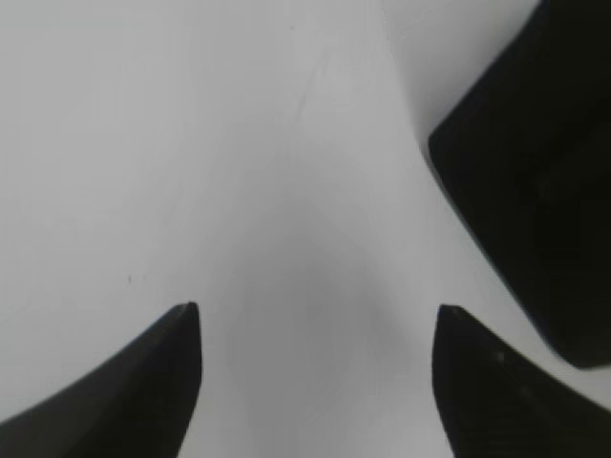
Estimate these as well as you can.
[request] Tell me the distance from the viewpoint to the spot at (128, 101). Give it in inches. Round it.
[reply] 13 inches
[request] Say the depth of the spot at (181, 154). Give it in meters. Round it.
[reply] 0.32 meters
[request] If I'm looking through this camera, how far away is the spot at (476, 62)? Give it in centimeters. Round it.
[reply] 32 centimeters
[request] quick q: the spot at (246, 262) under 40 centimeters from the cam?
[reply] Yes
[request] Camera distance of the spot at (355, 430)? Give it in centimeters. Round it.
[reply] 26 centimeters
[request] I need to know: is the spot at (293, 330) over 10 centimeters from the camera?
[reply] Yes
